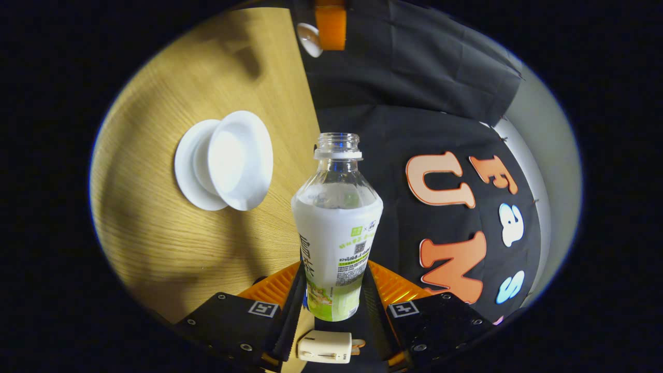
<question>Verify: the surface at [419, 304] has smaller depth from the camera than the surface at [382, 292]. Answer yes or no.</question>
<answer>Yes.</answer>
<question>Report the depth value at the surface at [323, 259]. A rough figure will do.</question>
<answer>0.09 m.</answer>
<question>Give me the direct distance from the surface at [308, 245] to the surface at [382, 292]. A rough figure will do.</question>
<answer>0.06 m.</answer>
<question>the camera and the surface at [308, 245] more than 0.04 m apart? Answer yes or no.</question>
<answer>Yes.</answer>
